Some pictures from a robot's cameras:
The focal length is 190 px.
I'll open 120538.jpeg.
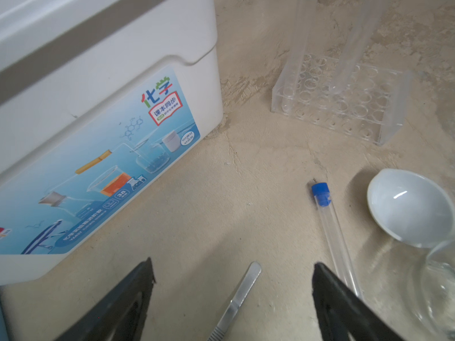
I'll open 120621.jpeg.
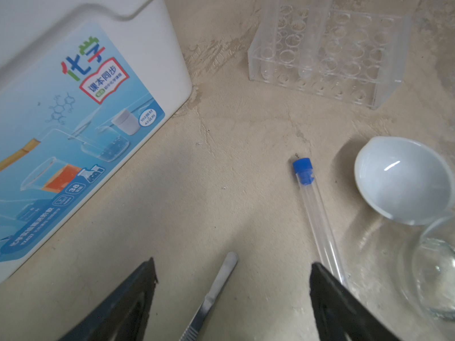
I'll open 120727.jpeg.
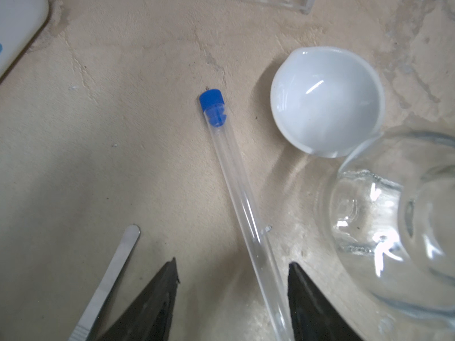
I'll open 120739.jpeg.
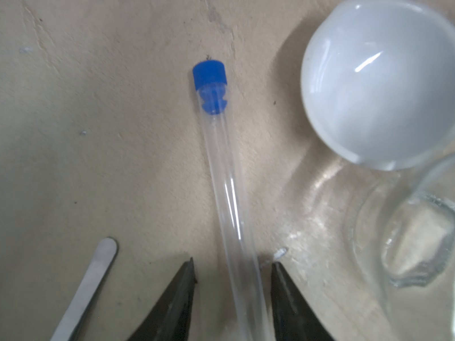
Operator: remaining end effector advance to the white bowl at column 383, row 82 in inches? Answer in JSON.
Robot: {"answer_in": 1.2}
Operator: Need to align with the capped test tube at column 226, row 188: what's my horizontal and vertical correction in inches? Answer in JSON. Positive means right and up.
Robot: {"right_in": -0.1, "up_in": 1.3}
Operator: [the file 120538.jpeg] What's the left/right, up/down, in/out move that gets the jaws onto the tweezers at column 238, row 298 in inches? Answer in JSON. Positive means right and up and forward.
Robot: {"right_in": 0.3, "up_in": -3.6, "forward_in": 1.7}
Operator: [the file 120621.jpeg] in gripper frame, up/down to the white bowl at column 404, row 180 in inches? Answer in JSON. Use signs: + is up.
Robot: {"up_in": 0.3}
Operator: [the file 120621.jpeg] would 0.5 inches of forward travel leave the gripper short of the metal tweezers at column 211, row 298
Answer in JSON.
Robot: {"answer": true}
